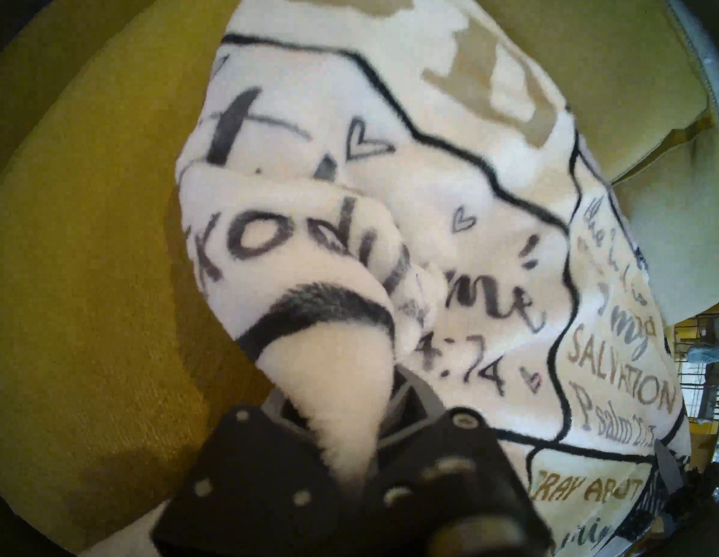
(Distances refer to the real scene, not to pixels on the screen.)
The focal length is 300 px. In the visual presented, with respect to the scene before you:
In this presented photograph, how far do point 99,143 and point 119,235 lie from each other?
0.058 metres

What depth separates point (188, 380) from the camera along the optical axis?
0.136 m

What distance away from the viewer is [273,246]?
0.255 ft

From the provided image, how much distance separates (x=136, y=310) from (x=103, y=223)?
48 millimetres

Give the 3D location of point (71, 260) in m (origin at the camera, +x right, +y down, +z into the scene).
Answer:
(-0.142, -0.009, 0.119)

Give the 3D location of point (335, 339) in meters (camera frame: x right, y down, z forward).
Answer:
(-0.006, 0.015, 0.073)

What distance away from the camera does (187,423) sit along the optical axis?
13.3 cm

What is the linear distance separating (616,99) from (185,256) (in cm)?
50.6

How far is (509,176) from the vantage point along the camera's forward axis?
7.97 inches

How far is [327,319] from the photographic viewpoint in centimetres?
7.4

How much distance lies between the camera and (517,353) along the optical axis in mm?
174

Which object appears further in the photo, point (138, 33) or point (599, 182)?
point (599, 182)

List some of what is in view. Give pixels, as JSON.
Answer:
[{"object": "blanket", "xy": [450, 239]}]

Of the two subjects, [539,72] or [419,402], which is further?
[539,72]

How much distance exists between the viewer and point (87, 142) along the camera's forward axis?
0.131 metres

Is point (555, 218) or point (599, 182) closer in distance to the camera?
point (555, 218)

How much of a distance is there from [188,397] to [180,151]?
13.0 cm

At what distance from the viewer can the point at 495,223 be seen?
20.0cm
